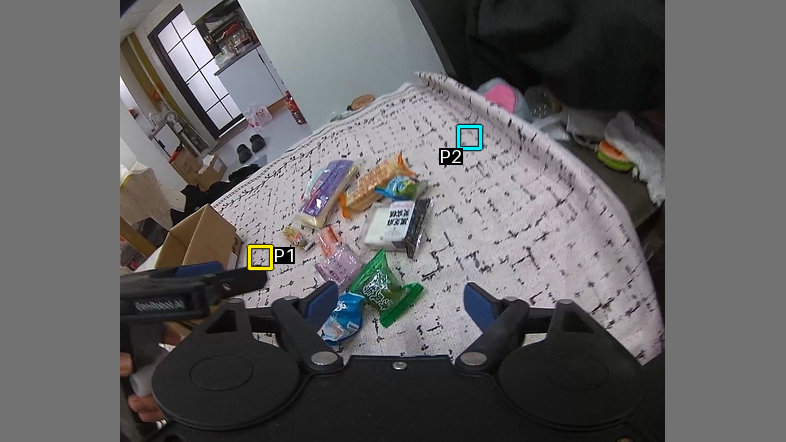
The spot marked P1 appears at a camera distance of 34.8 cm.
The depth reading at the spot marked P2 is 32.7 cm.
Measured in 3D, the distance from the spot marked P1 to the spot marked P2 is 35.4 cm.
